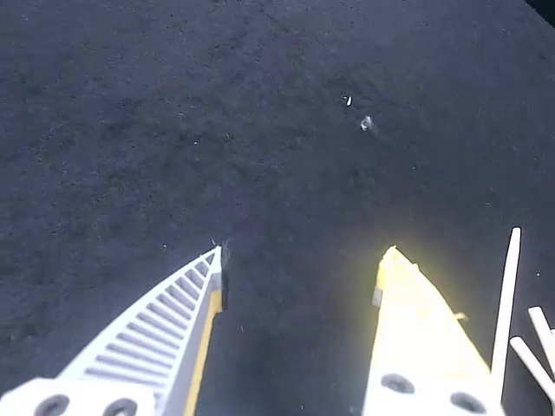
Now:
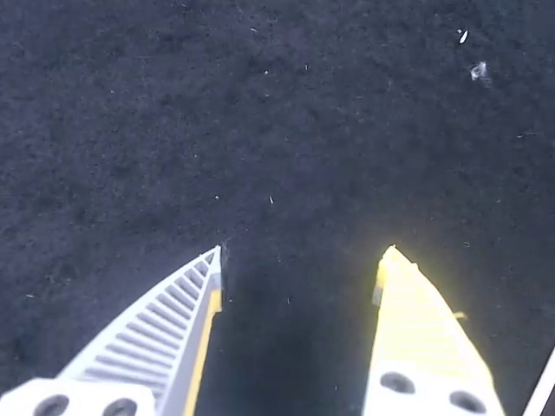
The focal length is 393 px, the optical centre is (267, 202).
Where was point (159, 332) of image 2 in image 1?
on the gripper
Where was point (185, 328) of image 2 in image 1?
on the gripper
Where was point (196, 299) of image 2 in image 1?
on the gripper
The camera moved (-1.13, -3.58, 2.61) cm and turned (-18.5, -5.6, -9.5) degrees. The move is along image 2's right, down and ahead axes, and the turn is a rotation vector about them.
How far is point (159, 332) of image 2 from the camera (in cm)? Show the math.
Same point in image 1: it moves with the camera, so can't triangulate
Depth ~ 9.2 cm
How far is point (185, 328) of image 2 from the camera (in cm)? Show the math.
Same point in image 1: it moves with the camera, so can't triangulate
Depth ~ 9.5 cm
